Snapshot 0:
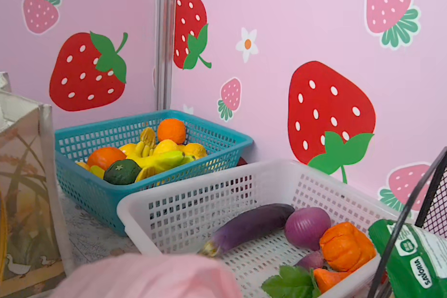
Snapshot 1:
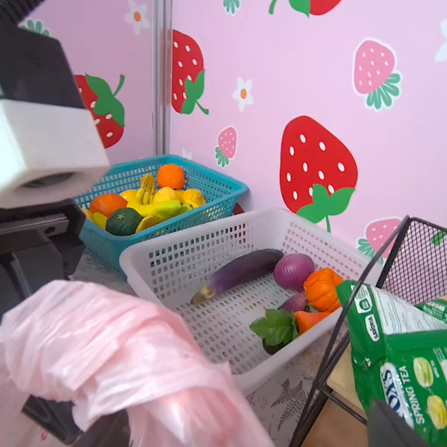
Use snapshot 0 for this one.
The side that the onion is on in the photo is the right.
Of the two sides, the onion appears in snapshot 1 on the right.
